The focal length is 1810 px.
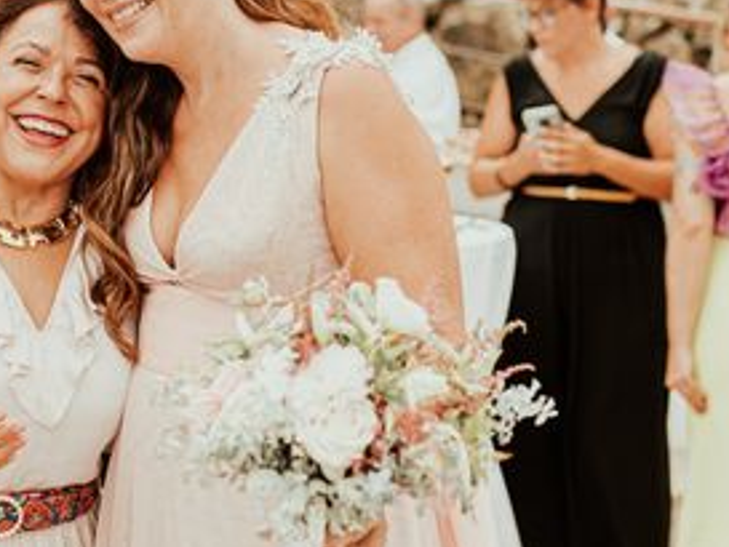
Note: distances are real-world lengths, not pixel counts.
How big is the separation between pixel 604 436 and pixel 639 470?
0.41ft

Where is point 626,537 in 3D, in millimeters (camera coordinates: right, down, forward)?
(652, 660, 4649)

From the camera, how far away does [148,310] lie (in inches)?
104

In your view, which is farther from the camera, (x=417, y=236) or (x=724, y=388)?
(x=724, y=388)

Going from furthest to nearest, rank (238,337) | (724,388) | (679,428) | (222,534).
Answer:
(679,428)
(724,388)
(222,534)
(238,337)

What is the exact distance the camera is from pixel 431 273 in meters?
2.50

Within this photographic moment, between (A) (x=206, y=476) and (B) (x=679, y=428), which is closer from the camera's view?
(A) (x=206, y=476)

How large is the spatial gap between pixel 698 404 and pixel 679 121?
0.67 meters

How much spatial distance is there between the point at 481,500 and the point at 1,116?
92cm

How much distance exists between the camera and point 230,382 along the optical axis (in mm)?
2178

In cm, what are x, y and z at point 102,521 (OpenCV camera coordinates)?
(-39, 37, 269)

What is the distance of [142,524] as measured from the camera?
2628mm

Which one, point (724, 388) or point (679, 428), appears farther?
point (679, 428)

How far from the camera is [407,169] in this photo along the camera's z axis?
8.27 ft

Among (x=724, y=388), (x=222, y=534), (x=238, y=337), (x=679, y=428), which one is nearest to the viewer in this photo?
(x=238, y=337)

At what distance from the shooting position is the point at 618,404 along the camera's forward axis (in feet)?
15.3

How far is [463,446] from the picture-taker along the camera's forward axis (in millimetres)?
2170

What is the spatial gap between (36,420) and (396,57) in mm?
4289

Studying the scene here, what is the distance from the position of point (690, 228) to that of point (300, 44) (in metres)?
1.90

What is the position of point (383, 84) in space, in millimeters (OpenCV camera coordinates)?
(27, -270, 2576)

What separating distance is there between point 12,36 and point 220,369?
73 cm

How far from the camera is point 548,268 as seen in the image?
4.66m

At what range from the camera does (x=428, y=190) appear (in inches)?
99.7
